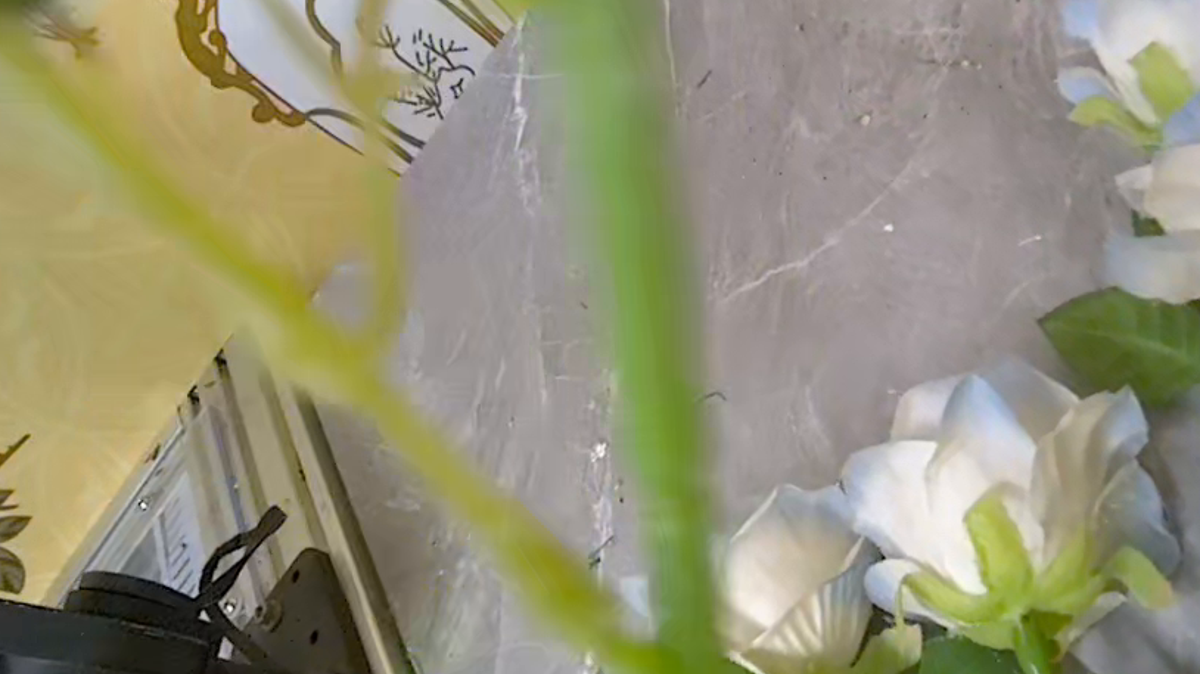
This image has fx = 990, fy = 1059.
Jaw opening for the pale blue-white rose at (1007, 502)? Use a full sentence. The breadth of the pale blue-white rose at (1007, 502) is about 71 millimetres.
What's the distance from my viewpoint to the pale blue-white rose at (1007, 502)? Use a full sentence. From the lens, the pale blue-white rose at (1007, 502) is about 240 millimetres away.
